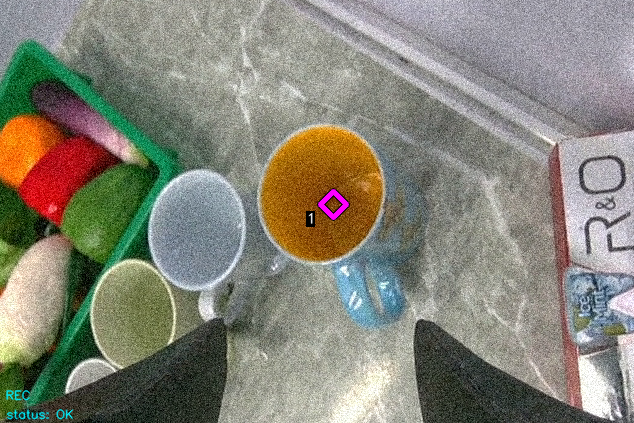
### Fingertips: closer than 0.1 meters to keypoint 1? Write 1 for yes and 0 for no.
0

